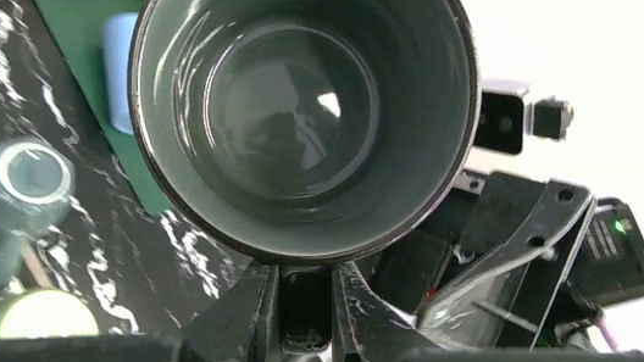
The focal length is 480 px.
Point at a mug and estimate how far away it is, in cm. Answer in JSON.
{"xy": [304, 77], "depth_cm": 15.1}
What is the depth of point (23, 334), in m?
0.336
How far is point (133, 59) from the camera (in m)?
0.114
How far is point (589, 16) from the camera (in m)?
0.647
